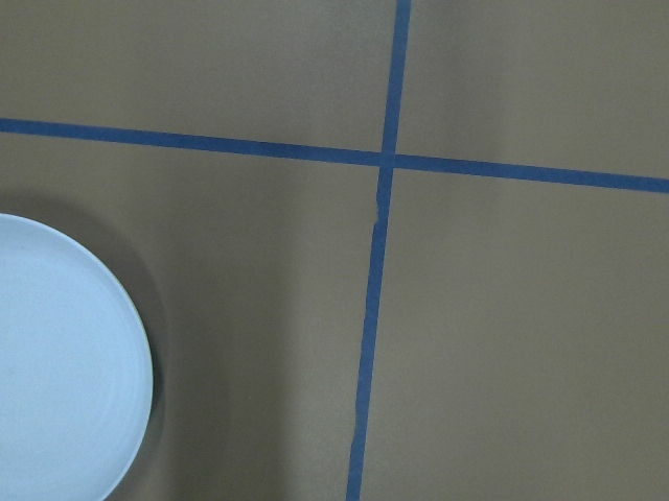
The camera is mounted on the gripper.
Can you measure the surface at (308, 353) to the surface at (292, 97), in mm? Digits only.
186
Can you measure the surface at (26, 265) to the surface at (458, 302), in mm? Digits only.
315
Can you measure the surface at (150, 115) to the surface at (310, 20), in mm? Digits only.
135
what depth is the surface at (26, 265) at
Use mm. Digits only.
350
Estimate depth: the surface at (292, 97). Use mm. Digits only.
348
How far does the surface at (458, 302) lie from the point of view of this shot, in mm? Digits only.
352
